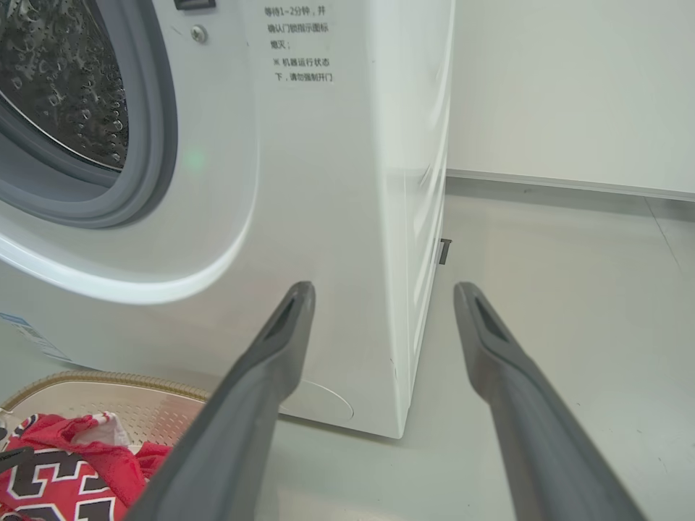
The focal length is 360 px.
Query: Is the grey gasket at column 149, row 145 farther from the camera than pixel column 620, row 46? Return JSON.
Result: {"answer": false}
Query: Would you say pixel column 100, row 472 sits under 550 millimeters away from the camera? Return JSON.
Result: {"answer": true}
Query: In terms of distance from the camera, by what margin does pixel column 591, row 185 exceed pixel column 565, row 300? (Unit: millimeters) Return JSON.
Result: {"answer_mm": 137}
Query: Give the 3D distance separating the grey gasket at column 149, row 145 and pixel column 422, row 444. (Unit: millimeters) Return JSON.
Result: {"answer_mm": 408}
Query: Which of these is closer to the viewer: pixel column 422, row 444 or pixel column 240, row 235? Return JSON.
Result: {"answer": "pixel column 240, row 235"}
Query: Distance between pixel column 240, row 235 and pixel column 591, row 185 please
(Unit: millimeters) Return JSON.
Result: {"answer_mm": 738}
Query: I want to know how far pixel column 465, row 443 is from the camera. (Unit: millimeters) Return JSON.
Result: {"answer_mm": 412}
